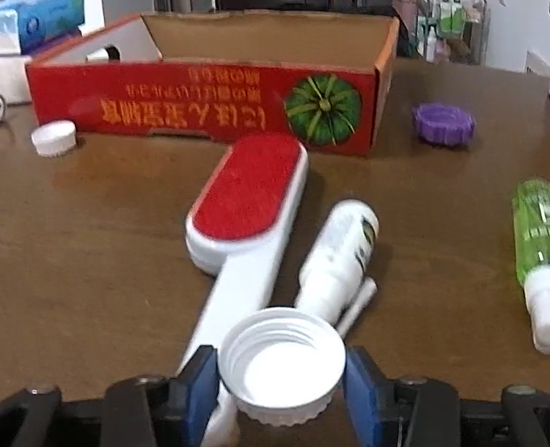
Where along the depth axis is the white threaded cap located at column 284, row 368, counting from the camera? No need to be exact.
6 in
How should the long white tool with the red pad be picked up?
Grip it around its narrow white handle, keeping clear of the red pad and the items lying beside it.
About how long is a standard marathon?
A standard marathon is about 42.2 kilometres, or 26.2 miles, long.
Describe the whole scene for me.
A brown table holds an open cardboard box, a white tool with a red pad, a small white bottle, a green and white bottle and a few loose caps. In the foreground, a gripper with blue pads on its fingers holds a round white lid. Some blurry items can be seen behind the table.
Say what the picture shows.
A gripper is holding a round white lid above a brown table scattered with caps, bottles, a red-padded brush-like tool and a red open box.
